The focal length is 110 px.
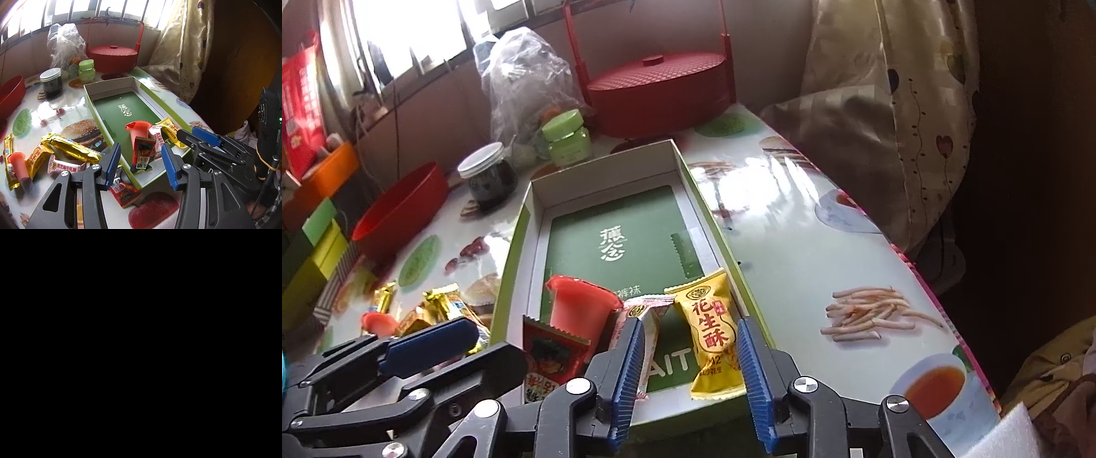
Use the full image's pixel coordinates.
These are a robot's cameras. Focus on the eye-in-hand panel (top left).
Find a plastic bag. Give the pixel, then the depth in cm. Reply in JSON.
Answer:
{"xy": [64, 44], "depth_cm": 22.9}

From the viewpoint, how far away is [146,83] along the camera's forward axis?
1.195 feet

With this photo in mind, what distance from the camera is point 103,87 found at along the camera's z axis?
264 mm

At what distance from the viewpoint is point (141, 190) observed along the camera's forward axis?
14.2 cm

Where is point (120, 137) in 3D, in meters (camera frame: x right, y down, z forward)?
(-0.036, 0.036, 0.196)

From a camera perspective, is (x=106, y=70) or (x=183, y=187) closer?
(x=183, y=187)

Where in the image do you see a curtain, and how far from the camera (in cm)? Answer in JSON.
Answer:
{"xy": [190, 44], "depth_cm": 49.6}

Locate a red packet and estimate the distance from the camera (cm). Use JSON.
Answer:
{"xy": [125, 192], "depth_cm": 12.0}

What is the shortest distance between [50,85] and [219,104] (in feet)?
3.498

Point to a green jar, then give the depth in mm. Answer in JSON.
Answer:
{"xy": [86, 70], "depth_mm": 275}

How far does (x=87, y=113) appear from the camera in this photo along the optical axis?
8.61 inches

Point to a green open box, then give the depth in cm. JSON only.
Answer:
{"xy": [109, 82], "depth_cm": 26.7}

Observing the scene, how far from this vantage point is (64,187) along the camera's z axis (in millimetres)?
48

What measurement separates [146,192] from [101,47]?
20.60 inches

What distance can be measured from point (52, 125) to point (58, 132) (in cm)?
2.7

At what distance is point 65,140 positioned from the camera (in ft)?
0.459

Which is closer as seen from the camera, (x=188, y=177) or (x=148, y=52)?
(x=188, y=177)

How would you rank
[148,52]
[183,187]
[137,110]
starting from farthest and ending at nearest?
[148,52], [137,110], [183,187]

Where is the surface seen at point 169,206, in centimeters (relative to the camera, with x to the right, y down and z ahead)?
(4.7, 14.2, 12.6)

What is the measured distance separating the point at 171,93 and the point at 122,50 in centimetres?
25.8

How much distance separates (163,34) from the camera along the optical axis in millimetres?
561

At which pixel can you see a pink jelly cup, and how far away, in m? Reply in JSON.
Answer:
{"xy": [139, 130], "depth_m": 0.172}

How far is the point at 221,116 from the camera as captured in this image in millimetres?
751
